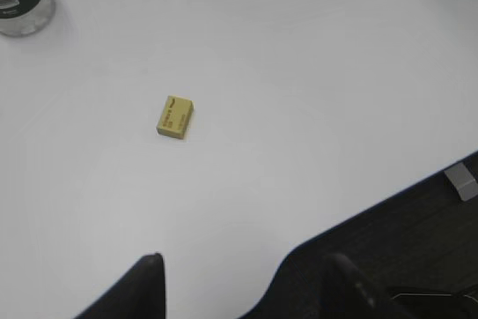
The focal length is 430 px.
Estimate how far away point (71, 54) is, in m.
0.386
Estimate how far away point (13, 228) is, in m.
0.322
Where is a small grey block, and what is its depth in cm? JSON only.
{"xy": [458, 174], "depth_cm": 104.0}
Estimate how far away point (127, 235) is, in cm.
32.3
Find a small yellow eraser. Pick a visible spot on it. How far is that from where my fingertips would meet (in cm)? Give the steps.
Where the fingertips would meet: at (240, 282), depth ~ 12.0 cm
Small yellow eraser: at (178, 109), depth ~ 35.4 cm
Ahead = object depth - fingertip depth = 35.4 - 12.0 = 23.4 cm
Right of the fingertips ~ -4.7 cm
Down from the fingertips ~ -8.0 cm
Distance = sqrt(ahead**2 + right**2 + down**2) = sqrt(23.4**2 + (-4.7)**2 + (-8.0)**2) = 25.2 cm
